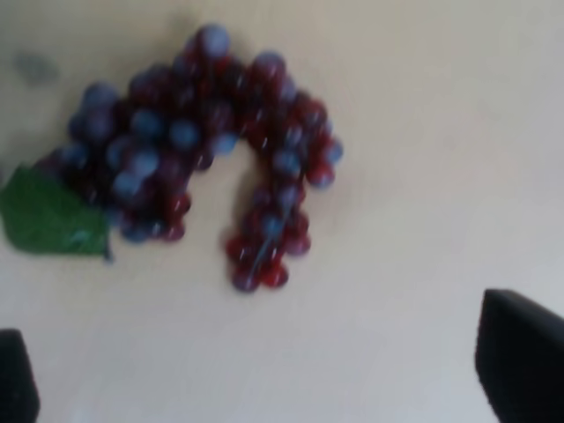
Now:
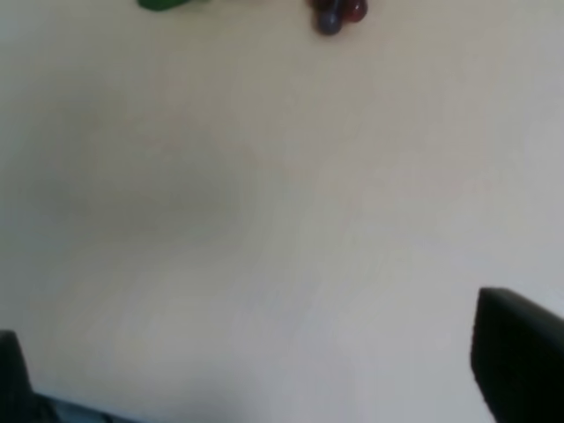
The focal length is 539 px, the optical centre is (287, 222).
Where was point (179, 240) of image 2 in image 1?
out of view
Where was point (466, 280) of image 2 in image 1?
out of view
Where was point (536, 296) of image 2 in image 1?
out of view
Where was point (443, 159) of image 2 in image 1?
out of view
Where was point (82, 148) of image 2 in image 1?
out of view
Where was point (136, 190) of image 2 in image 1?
out of view
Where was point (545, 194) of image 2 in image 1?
out of view
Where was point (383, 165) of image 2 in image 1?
out of view
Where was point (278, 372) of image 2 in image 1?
out of view
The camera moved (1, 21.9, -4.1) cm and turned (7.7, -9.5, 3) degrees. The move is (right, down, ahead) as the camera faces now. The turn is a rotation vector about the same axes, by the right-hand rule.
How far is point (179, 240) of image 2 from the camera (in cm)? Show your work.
Same point in image 1: out of view, so can't triangulate
Estimated depth: about 34.5 cm
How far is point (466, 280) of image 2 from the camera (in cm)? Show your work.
Same point in image 1: out of view, so can't triangulate
Estimated depth: about 34.3 cm
